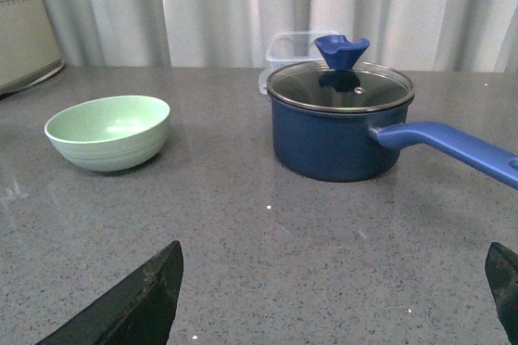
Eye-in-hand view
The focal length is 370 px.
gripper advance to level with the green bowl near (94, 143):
0.26 m
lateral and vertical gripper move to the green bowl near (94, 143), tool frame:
left: 0.22 m, down: 0.10 m
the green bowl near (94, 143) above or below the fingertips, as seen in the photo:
above
